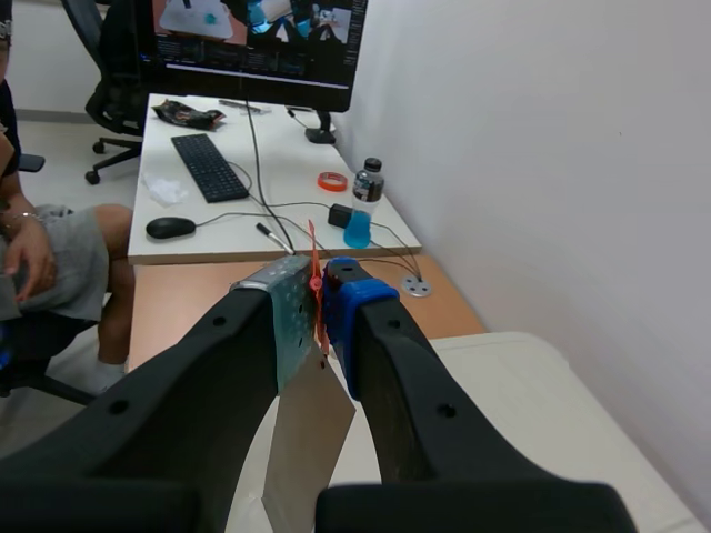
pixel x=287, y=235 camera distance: 1.061 m
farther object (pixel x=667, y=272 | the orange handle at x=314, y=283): pixel x=667, y=272
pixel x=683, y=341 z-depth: 0.569 m
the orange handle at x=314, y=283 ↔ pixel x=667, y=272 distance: 0.627 m
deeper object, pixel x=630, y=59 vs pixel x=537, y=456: pixel x=630, y=59
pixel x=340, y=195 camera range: 1.277 m
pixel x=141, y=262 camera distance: 0.917 m
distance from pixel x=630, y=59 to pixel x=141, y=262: 0.949 m
